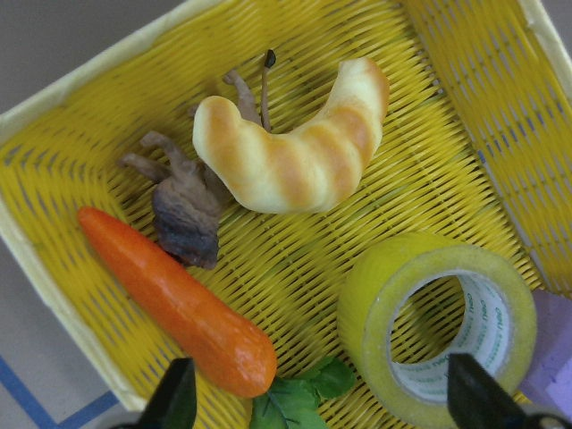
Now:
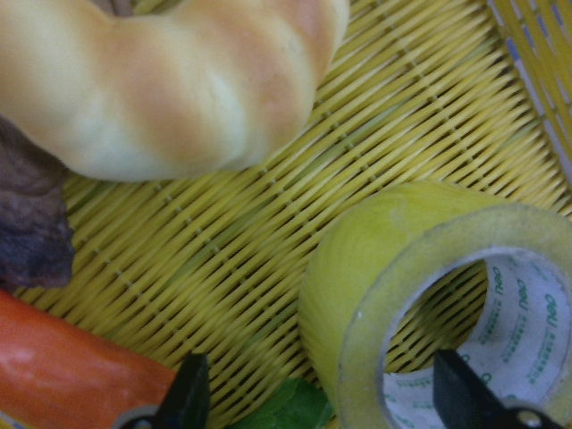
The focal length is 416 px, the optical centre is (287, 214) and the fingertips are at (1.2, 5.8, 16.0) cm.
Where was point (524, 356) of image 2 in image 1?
[484, 351]
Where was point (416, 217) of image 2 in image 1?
[413, 248]
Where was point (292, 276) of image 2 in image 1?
[335, 285]
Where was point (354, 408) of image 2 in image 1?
[371, 359]
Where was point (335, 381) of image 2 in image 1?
[361, 341]
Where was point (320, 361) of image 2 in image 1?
[351, 336]
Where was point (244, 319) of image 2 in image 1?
[302, 310]
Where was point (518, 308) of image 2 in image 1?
[482, 320]
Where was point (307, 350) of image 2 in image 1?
[340, 336]
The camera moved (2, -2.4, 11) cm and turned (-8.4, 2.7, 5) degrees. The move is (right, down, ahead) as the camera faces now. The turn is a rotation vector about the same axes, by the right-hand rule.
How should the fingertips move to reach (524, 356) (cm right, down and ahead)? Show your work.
Same point in image 1: (484, 351)
Lens distortion: small
Without the rotation = (484, 351) rotated by (8.4, -2.7, -5) degrees = (462, 268)
Disparity in y = 268 − 356 = -88 px
Pixels from centre = 268 − 214 = 54 px
Depth = (focal length × move down − pixels from centre × move ahead) ÷ disparity = (416 × (-2.4) − 54 × 11) ÷ (-88) = (-998.4 − 594) ÷ (-88) = -1592.4 ÷ (-88) = 18.1 cm
Right of the camera = (x − centre x) × depth ÷ focal length = (524 − 287) × 18.1 ÷ 416 = 10.3 cm
Down from the camera = (y − centre y) × depth ÷ focal length = (356 − 214) × 18.1 ÷ 416 = 6.2 cm
Offset = (right, down, depth) − fingertips = (10.3, 6.2, 18.1) − (1.2, 5.8, 16.0) = (9.1, 0.4, 2.1) cm
Between the fingers? no
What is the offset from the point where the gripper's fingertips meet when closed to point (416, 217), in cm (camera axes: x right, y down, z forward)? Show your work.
Same point in image 1: (413, 248)
Lens distortion: small
Without the rotation = (413, 248) rotated by (8.4, -2.7, -5) degrees = (392, 177)
Disparity in y = 177 − 217 = -40 px
Pixels from centre = 177 − 214 = -37 px
Depth = (focal length × move down − pixels from centre × move ahead) ÷ disparity = (416 × (-2.4) − (-37) × 11) ÷ (-40) = (-998.4 − (-407)) ÷ (-40) = -591.4 ÷ (-40) = 14.8 cm
Right of the camera = (x − centre x) × depth ÷ focal length = (416 − 287) × 14.8 ÷ 416 = 4.6 cm
Down from the camera = (y − centre y) × depth ÷ focal length = (217 − 214) × 14.8 ÷ 416 = 0.1 cm
Offset = (right, down, depth) − fingertips = (4.6, 0.1, 14.8) − (1.2, 5.8, 16.0) = (3.4, -5.7, -1.2) cm
Between the fingers? no
